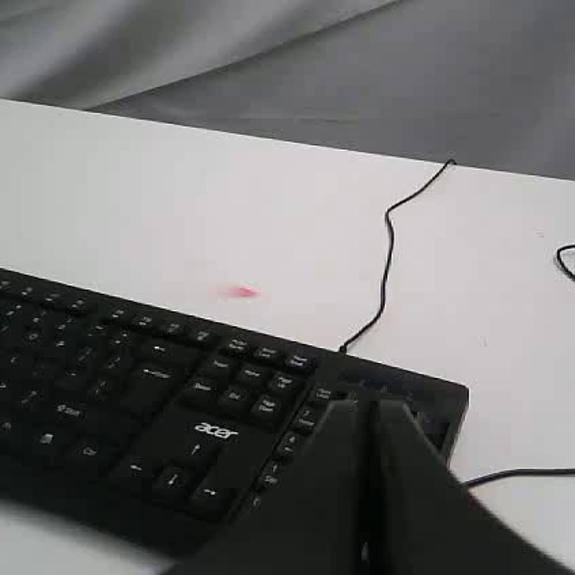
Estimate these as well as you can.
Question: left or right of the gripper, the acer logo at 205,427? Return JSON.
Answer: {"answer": "left"}

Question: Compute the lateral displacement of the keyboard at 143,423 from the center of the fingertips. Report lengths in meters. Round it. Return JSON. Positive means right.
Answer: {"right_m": -0.11}

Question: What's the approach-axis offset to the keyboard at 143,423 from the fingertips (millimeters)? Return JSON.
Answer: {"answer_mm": 192}

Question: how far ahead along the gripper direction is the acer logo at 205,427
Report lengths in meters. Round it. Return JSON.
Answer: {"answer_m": 0.19}

